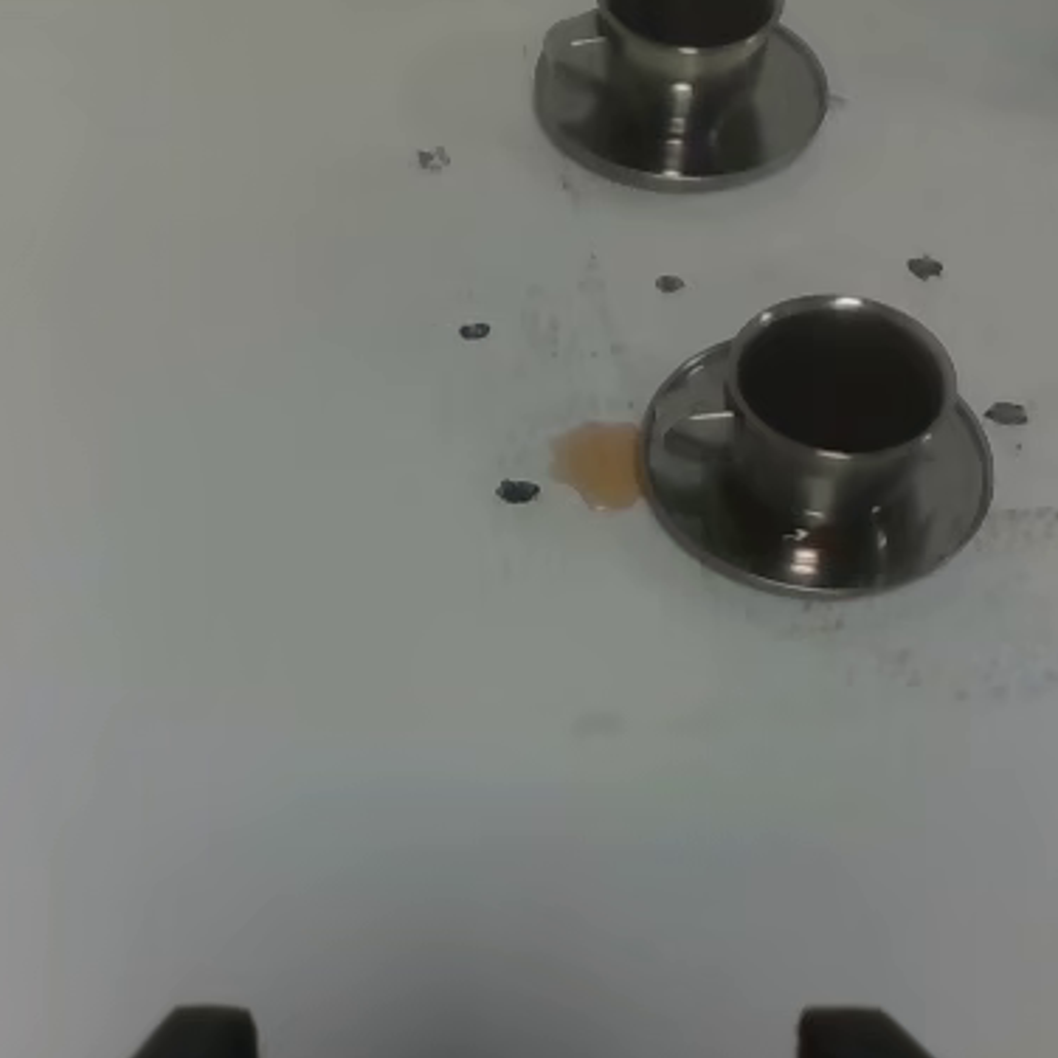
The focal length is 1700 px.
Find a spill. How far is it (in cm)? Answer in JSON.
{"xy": [592, 457], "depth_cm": 46.3}
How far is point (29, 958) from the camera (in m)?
0.37
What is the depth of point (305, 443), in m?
0.46
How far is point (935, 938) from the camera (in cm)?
38.2
